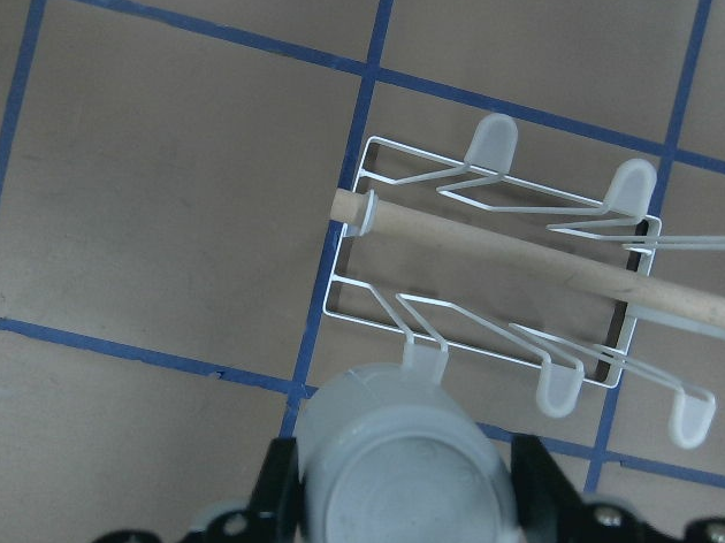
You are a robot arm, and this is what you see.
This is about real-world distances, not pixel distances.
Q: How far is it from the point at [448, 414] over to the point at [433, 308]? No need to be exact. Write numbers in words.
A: Nine inches.
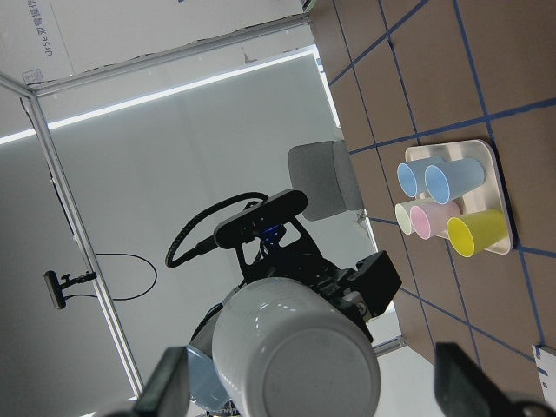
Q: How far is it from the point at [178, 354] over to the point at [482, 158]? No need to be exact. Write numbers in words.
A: Twenty-nine inches.
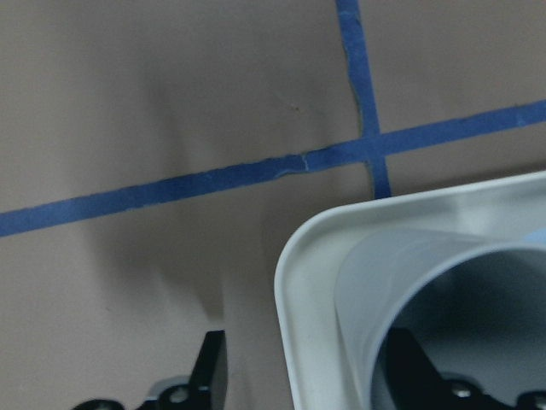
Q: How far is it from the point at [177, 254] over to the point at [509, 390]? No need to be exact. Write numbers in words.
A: Six inches.
